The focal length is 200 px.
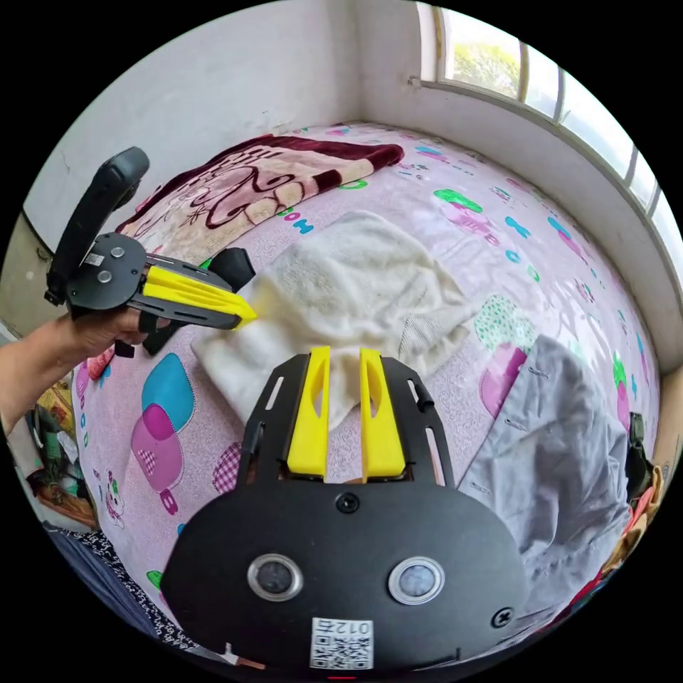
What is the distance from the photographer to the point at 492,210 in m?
0.46

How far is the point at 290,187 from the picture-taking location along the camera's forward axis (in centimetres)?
42.8

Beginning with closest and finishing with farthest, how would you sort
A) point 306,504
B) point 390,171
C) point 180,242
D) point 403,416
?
point 306,504
point 403,416
point 180,242
point 390,171

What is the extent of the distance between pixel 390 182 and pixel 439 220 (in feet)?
0.82

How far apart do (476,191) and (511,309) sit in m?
0.57

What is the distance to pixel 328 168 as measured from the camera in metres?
0.48

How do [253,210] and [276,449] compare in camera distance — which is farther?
[253,210]

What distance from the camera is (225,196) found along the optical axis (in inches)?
19.12

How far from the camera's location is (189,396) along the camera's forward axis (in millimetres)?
278

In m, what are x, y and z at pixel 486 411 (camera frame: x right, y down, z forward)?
(0.218, 0.098, 0.249)

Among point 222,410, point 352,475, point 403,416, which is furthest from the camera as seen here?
point 222,410

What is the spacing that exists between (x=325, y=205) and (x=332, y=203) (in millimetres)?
20

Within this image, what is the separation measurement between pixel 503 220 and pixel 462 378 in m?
0.59

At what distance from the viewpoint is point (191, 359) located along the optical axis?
0.30 m

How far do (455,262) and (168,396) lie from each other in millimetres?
626

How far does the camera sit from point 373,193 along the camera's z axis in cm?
47.5

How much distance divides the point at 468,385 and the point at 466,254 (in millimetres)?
298

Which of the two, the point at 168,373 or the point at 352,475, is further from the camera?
the point at 168,373

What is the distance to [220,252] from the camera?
13.90 inches

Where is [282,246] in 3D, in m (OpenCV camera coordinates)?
(-0.136, -0.223, 0.396)

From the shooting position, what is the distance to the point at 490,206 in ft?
1.54

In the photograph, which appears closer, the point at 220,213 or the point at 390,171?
the point at 220,213

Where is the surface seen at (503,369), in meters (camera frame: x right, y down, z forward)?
(0.269, 0.037, 0.270)
